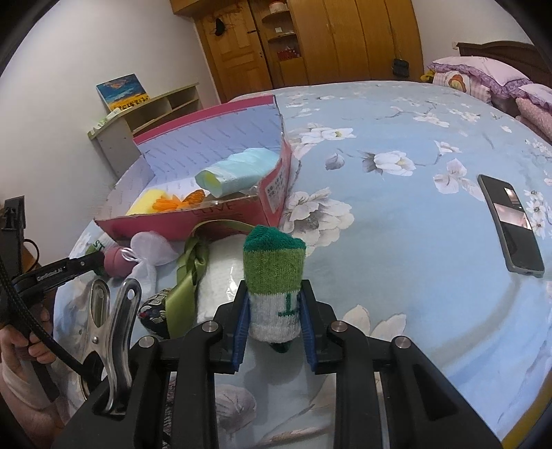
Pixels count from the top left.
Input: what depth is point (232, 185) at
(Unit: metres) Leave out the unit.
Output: 0.170
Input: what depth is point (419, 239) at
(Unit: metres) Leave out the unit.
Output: 0.153
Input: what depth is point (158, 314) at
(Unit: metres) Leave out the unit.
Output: 0.137
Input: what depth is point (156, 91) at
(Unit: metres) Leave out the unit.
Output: 1.574
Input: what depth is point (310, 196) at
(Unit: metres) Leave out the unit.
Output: 0.216
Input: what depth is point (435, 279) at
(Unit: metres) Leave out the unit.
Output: 0.128
